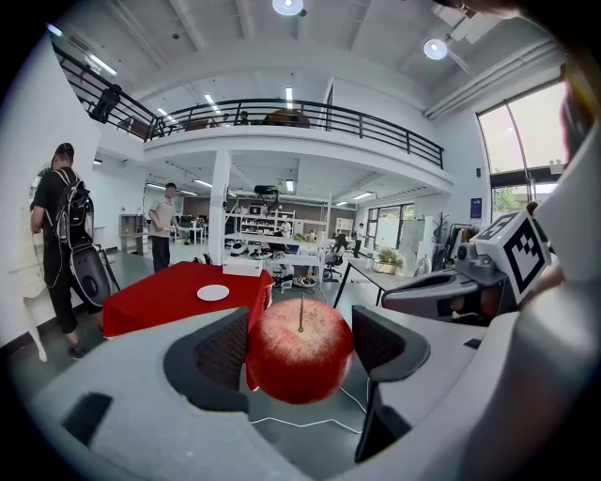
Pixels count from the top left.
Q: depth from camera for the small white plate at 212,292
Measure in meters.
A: 0.62 meters or so.
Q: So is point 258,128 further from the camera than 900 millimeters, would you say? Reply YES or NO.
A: YES
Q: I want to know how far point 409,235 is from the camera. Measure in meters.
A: Around 3.72 meters.
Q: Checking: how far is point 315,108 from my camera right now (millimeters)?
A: Maybe 2530 millimeters.
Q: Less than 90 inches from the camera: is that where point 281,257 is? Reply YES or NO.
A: NO
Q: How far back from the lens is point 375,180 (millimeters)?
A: Estimated at 3375 millimeters.
